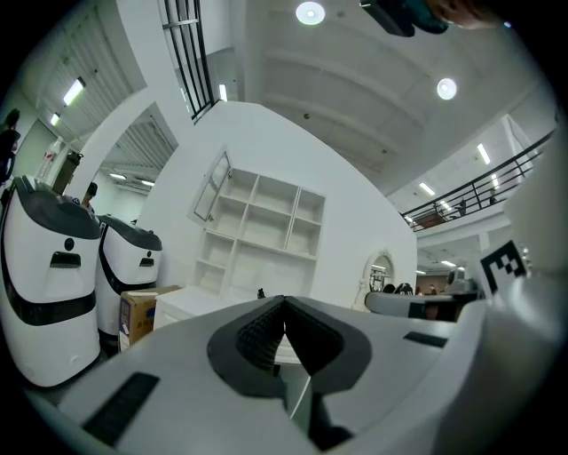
**Question:** What's nearer the camera in this picture, point (329,286) or the lamp at (260,292)?
**Answer:** The lamp at (260,292)

**Question:** How far from the camera would you say point (269,133) is? A rough figure will do. Write numbers in words.
**Answer:** One hundred seventy-eight centimetres

**Question:** What's the straight distance from point (329,286) over to the lamp at (260,292)? A rough figure will do. Write numbers in words.
**Answer:** Eighty centimetres

**Question:** Let me check the distance from point (377,228) to point (402,252). A rough figure will do. Write numbers in words.
**Answer:** Sixty-two centimetres

